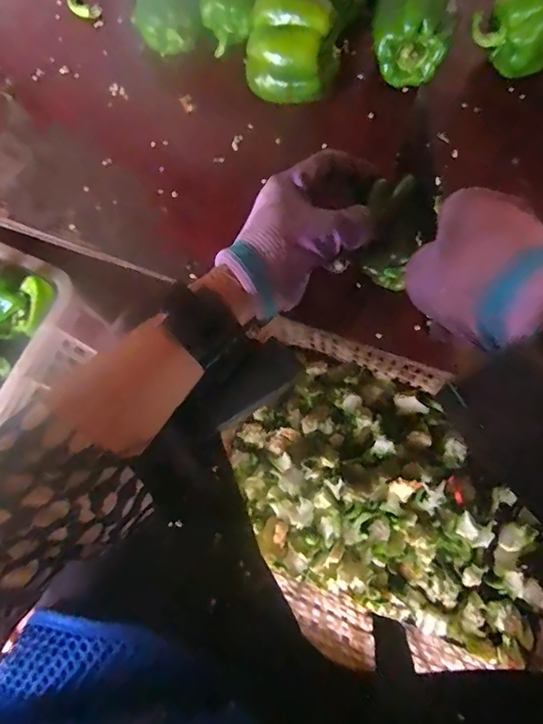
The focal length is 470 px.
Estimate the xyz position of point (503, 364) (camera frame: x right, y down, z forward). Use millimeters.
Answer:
(88, 1, 171)

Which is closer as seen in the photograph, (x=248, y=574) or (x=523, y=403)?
(x=523, y=403)

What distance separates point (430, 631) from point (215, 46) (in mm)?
741

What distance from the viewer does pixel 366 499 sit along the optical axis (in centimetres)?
61.8

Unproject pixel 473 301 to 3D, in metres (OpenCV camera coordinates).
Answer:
(0.082, -0.025, 0.182)

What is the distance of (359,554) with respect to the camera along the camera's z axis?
625 millimetres

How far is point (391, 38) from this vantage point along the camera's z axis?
1.282ft

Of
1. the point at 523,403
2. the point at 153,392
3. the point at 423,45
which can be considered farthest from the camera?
the point at 423,45

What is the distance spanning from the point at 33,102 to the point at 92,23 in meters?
0.115

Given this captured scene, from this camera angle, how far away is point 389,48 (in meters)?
0.396

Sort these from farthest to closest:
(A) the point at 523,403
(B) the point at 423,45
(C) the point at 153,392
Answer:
(B) the point at 423,45
(C) the point at 153,392
(A) the point at 523,403

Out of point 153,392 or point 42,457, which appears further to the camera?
point 153,392

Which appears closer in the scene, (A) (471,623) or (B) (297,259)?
(B) (297,259)

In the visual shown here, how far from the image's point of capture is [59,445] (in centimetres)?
24.9

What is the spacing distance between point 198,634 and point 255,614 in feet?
0.134

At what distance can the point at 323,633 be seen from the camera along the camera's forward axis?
485mm

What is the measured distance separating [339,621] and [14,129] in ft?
2.024

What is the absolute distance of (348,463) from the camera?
63.6cm

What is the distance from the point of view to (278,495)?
662 mm

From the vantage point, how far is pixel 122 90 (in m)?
0.444

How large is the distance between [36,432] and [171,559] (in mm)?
154

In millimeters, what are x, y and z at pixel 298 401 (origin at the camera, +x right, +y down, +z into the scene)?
(43, 61, 721)

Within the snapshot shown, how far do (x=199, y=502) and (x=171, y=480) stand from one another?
0.091 ft
